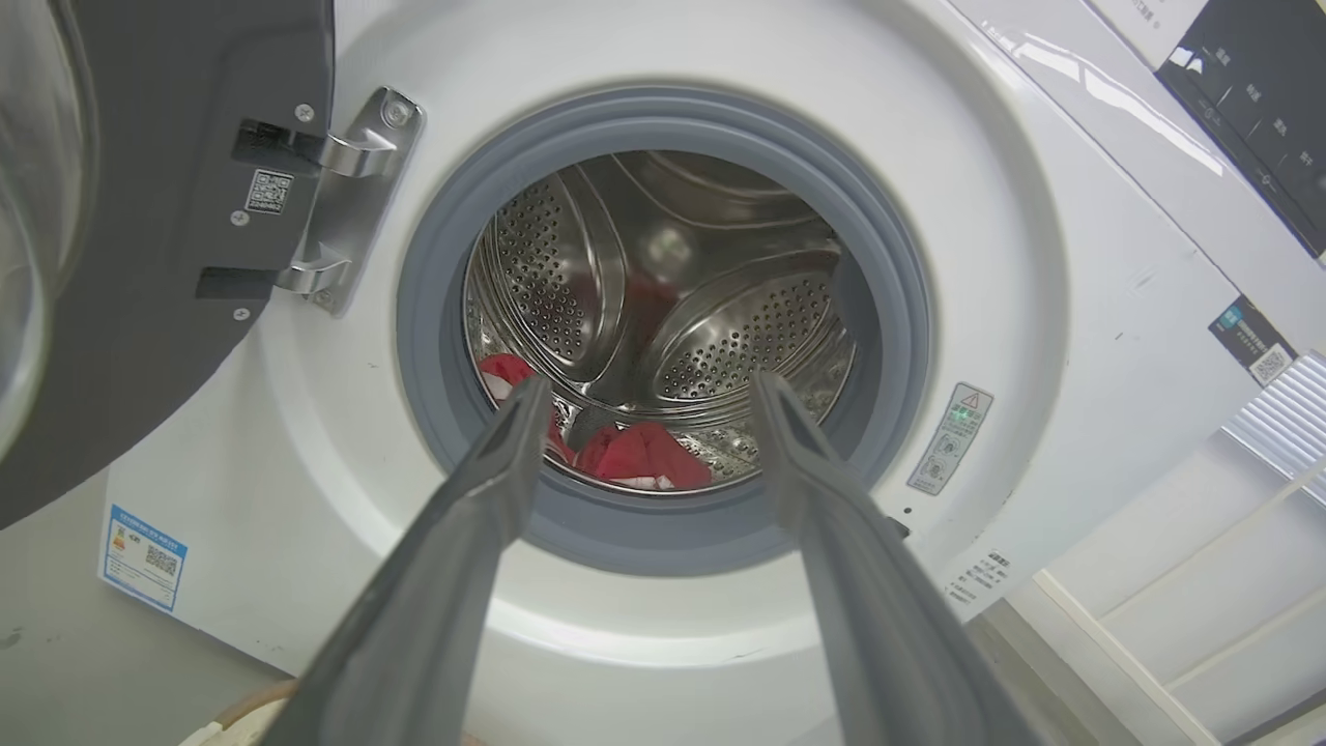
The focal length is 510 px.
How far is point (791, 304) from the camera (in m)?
0.717
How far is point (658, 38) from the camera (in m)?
0.254
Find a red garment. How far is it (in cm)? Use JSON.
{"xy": [628, 454], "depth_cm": 58.0}
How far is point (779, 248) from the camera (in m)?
0.668
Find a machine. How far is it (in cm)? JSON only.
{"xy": [411, 188], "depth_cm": 29.3}
